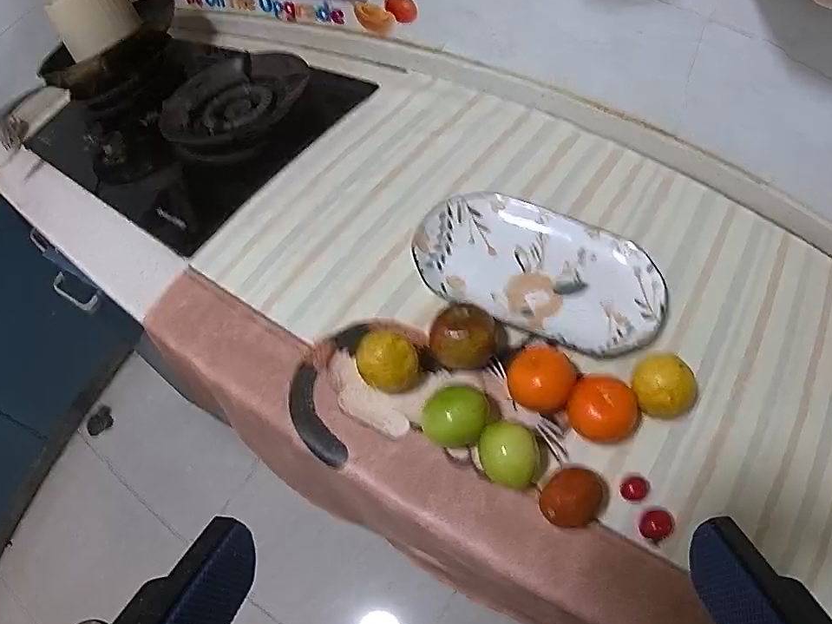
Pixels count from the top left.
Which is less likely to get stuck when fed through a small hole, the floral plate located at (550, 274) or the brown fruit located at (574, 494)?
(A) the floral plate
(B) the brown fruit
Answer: (B) the brown fruit
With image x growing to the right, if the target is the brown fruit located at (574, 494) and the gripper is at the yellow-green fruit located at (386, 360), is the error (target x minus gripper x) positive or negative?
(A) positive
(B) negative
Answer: (A) positive
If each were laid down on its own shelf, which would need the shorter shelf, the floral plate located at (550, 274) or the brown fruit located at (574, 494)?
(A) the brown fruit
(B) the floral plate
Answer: (A) the brown fruit
